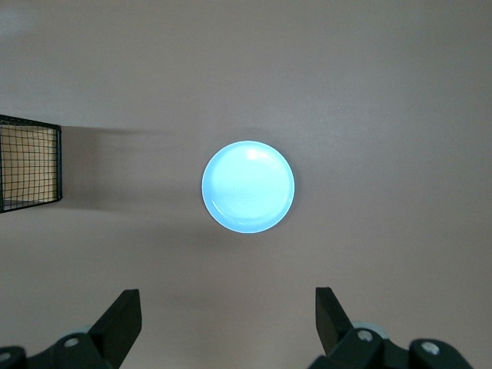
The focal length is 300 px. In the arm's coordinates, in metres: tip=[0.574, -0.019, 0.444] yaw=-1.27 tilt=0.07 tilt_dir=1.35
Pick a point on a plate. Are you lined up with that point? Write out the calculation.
Plate: at (247, 187)
Going straight down, the gripper lands at: (254, 197)
Gap right in the picture ~ -0.012 m
Gap up in the picture ~ 0.021 m
Picture right, in the arm's axes = (cos(yaw), sin(yaw)) = (cos(-1.27), sin(-1.27)) = (0.296, -0.955)
Picture up, in the arm's axes = (-sin(yaw), cos(yaw)) = (0.955, 0.296)
Move = gap right * picture right + gap up * picture up = -0.012 * (0.296, -0.955) + 0.021 * (0.955, 0.296) = (0.017, 0.018) m
Goal = tip + move = (0.574, -0.019) + (0.017, 0.018) = (0.591, -0.001) m
Distance to move = sqrt(0.017**2 + 0.018**2) = 0.025 m
Lined up (within 0.02 m)? 0.025 >= 0.02, so no
